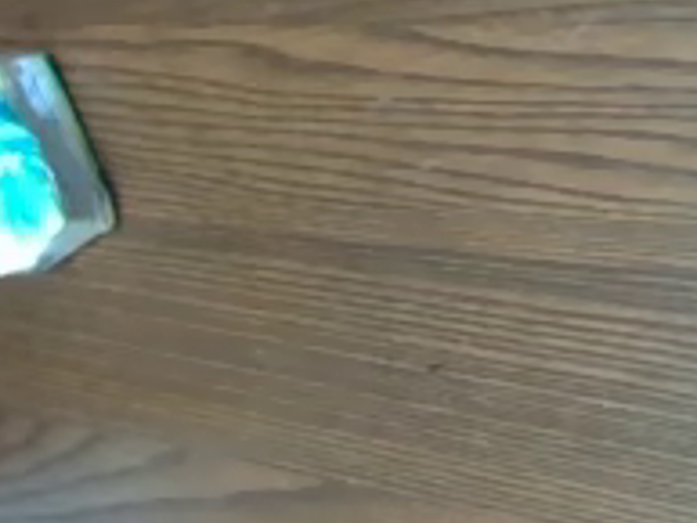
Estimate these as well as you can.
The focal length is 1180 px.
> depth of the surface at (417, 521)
0.42 meters
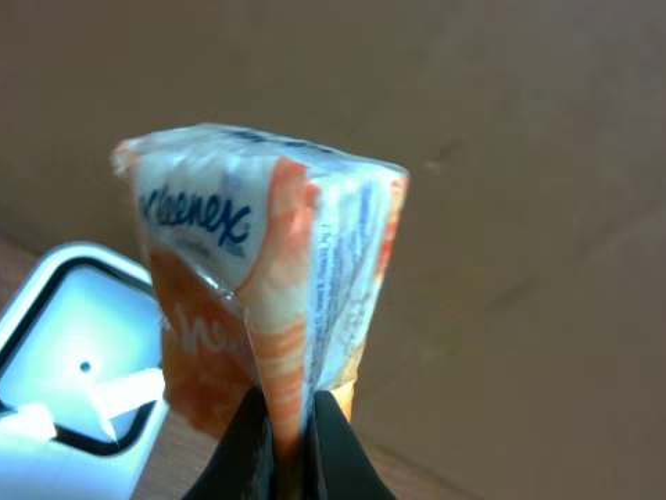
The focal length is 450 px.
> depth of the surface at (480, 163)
0.24 meters
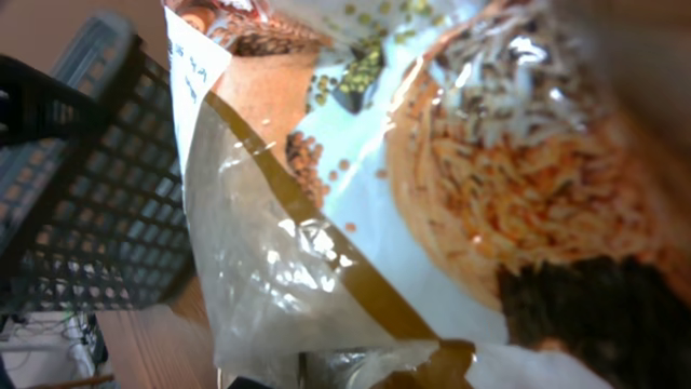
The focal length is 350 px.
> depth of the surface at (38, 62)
0.83 meters
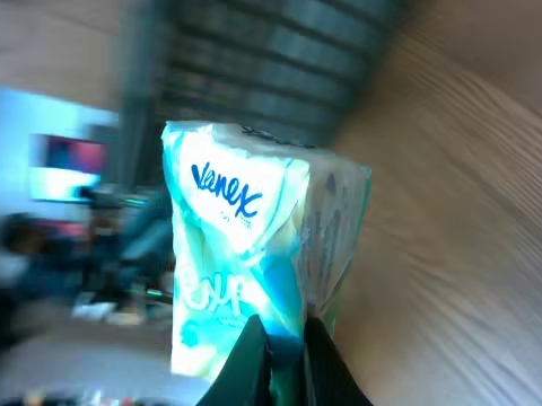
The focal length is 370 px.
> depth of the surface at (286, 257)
0.08 meters
